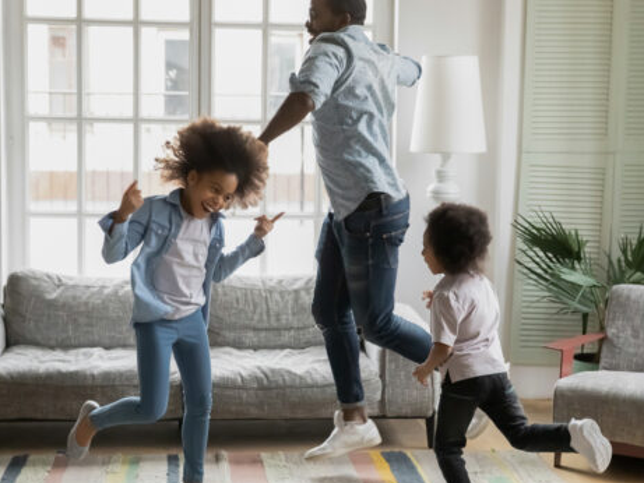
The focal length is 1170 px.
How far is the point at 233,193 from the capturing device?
3.30m

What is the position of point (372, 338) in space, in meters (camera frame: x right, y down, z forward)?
(0.15, 0.28, 3.43)

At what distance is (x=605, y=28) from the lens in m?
5.49

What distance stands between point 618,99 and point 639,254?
2.66 ft

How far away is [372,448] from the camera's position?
15.6ft

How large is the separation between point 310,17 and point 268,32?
7.47ft

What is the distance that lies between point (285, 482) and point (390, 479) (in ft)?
1.28

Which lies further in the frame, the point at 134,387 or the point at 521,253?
the point at 521,253

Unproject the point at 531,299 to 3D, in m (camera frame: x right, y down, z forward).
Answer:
(1.00, 0.28, 5.61)

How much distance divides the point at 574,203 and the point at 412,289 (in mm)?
872

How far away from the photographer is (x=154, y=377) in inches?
132

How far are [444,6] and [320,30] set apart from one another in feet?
7.79

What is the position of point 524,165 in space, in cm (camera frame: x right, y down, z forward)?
(95, -36, 554)

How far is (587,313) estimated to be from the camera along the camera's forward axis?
5.27 metres

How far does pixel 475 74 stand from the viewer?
5.11m

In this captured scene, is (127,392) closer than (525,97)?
Yes

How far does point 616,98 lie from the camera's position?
552cm

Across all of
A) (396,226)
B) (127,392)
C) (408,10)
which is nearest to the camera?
(396,226)

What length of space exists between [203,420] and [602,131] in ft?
9.43

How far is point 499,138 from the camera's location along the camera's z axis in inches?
219

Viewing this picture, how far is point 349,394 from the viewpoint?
3611 mm

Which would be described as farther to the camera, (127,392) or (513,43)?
(513,43)

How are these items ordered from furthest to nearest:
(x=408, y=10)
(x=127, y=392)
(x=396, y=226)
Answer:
1. (x=408, y=10)
2. (x=127, y=392)
3. (x=396, y=226)
